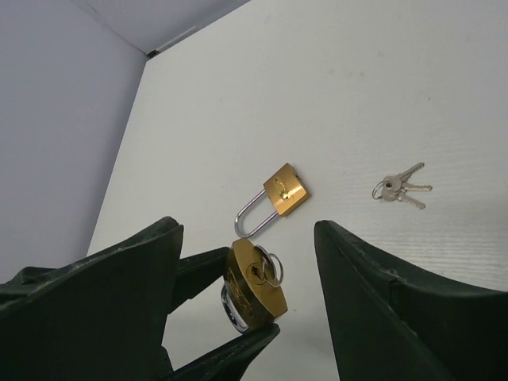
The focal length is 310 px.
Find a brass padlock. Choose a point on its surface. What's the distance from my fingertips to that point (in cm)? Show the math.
Where the fingertips would meet: pixel (246, 227), depth ≈ 14.9 cm
Brass padlock: pixel (252, 298), depth ≈ 16.8 cm
Ahead = object depth - fingertip depth = 16.8 - 14.9 = 1.9 cm
Right of the fingertips ≈ 0.3 cm
Down from the fingertips ≈ 4.1 cm
Total distance = sqrt(ahead^2 + right^2 + down^2) = sqrt(1.9^2 + 0.3^2 + 4.1^2) = 4.5 cm
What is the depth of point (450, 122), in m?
0.30
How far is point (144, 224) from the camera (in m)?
0.60
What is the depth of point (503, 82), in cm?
28.5
